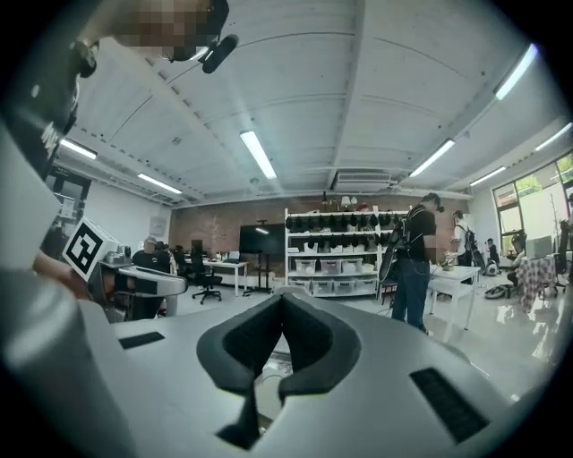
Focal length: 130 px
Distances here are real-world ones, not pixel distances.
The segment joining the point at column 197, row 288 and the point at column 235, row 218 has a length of 2.2 m.
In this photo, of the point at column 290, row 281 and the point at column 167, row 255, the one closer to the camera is the point at column 167, row 255.
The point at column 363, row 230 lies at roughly 2.7 m from the camera.
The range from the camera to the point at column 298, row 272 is 2.7 m.
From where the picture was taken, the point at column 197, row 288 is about 3.1 m away.
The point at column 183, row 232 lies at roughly 4.2 m from the camera.
